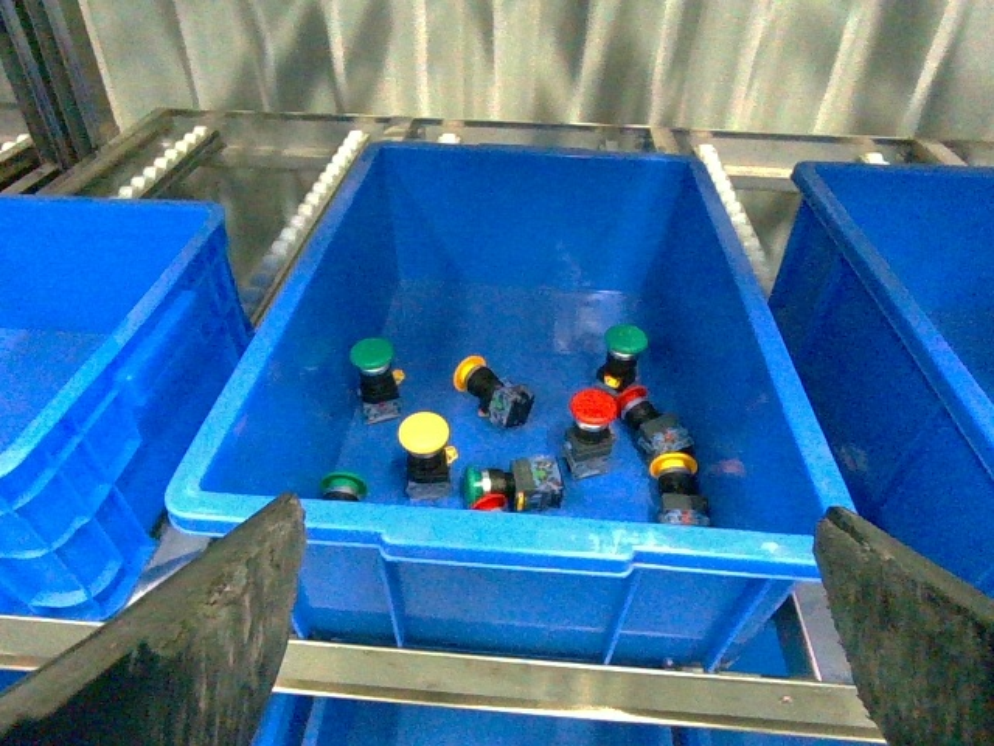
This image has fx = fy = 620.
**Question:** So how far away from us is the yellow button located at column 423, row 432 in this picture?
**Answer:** 49 cm.

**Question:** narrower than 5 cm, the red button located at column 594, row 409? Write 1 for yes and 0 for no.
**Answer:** 1

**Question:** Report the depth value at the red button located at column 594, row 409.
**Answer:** About 52 cm.

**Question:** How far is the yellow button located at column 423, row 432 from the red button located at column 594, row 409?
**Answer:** It comes to 14 cm.

